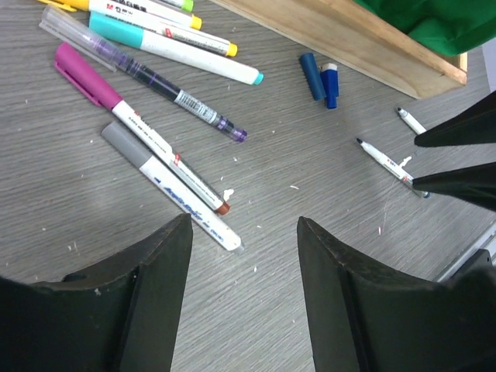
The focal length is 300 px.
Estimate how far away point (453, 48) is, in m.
0.30
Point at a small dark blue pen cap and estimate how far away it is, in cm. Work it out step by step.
Pixel: (307, 60)
Opposite edges: (305, 53), (320, 99)
Apparent size = √((320 - 305)² + (99 - 53)²) = 48 px
Physical size ≈ 4.2 cm
Distance from the camera = focal length × physical size / apparent size = 300 × 4.2 / 48 = 26.2 cm
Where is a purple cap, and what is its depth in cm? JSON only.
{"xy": [71, 65], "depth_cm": 16.9}
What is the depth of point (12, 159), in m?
0.16
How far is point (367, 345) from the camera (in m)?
0.07
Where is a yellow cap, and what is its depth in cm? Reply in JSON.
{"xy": [195, 19], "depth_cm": 21.0}
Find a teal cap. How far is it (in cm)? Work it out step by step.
Pixel: (119, 31)
Opposite edges: (112, 39), (118, 20)
Apparent size = √((118 - 112)² + (39 - 20)²) = 20 px
Physical size ≈ 1.2 cm
Distance from the camera = focal length × physical size / apparent size = 300 × 1.2 / 20 = 18.0 cm
